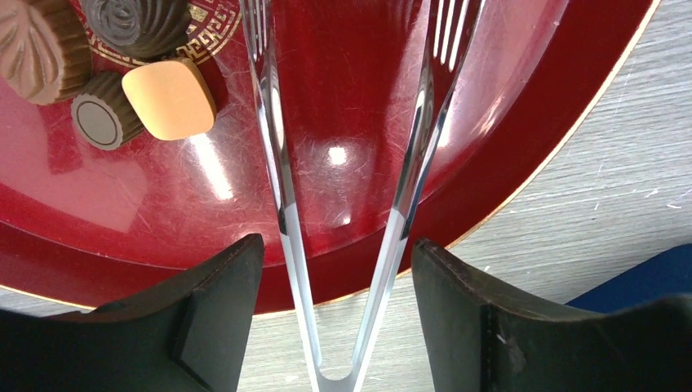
[request] Which is further off, the spot at pixel (509, 95) or the spot at pixel (344, 213)?
[reply] the spot at pixel (344, 213)
[request] From the viewpoint of this shot, is the spot at pixel (179, 71) under 3 in away?
[reply] no
[request] Is the spot at pixel (435, 161) or the spot at pixel (574, 56) the nearer one?
[reply] the spot at pixel (574, 56)
[request] Would you say the spot at pixel (206, 257) or the spot at pixel (299, 247) is farther from the camera?
[reply] the spot at pixel (206, 257)
[request] Judging from the image, how far is the spot at pixel (206, 257) from the spot at pixel (179, 71) in inches? No need to be exact.
[reply] 4 in
